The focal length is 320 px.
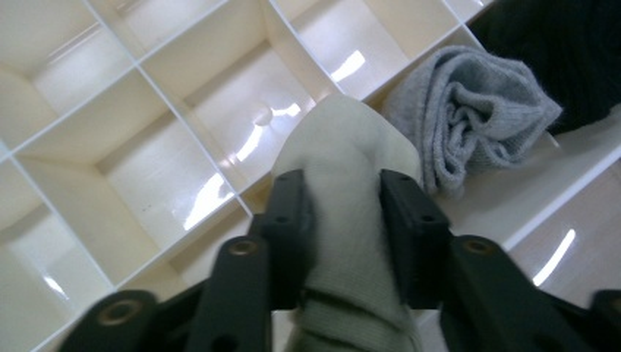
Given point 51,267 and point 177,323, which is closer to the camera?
point 177,323

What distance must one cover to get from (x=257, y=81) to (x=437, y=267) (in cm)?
13.4

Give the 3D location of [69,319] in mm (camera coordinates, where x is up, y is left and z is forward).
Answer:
(-73, 122, 160)

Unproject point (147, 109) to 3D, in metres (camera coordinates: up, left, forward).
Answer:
(0.031, 0.077, 0.151)

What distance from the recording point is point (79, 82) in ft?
0.540

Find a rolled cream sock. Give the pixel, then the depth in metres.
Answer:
(344, 162), 0.093 metres

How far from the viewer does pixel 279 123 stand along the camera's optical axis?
16.9 centimetres

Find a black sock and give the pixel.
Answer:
(564, 44)

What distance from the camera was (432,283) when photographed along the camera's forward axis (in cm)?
7.3

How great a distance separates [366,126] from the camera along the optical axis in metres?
0.100

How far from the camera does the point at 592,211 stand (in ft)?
0.581

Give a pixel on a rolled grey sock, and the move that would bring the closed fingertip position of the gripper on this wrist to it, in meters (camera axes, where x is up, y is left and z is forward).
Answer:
(476, 110), offset (0.029, -0.047, -0.004)

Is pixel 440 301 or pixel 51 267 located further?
pixel 51 267

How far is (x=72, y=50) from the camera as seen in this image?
0.165 meters

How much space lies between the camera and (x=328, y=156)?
0.095 metres

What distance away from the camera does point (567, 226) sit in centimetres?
17.6

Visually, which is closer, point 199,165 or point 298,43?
point 298,43

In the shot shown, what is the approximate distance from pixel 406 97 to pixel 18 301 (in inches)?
8.32

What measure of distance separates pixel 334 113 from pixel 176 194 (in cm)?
10.3

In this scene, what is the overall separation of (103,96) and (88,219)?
0.166ft
